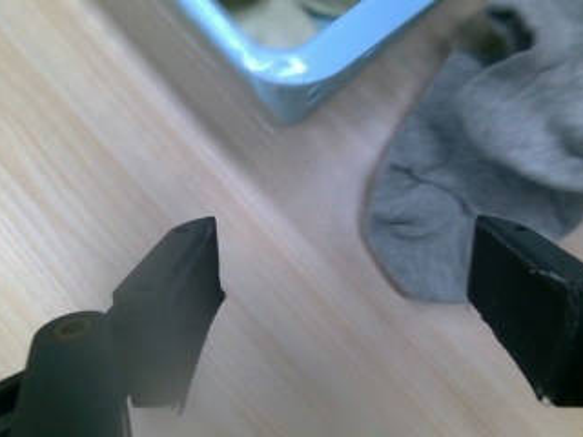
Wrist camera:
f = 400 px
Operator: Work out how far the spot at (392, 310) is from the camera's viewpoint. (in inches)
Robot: 6.8 inches or so.
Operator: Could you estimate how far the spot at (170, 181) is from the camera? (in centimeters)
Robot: The camera is 17.9 centimeters from the spot at (170, 181).
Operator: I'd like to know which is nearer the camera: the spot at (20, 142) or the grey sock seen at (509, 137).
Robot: The grey sock seen at (509, 137) sits closer.
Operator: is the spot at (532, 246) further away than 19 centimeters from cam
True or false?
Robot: false
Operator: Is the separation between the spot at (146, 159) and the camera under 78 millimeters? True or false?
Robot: false
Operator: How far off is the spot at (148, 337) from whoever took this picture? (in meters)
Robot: Estimated at 0.067 meters.
